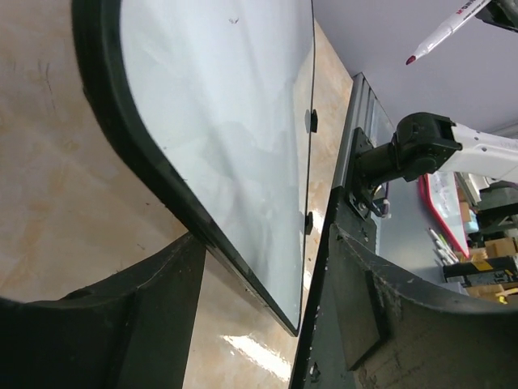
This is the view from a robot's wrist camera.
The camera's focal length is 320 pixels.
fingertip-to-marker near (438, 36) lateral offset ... 0.109 m right
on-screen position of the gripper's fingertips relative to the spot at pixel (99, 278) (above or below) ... above
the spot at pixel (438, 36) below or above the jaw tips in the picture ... above
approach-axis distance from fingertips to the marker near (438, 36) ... 0.124 m
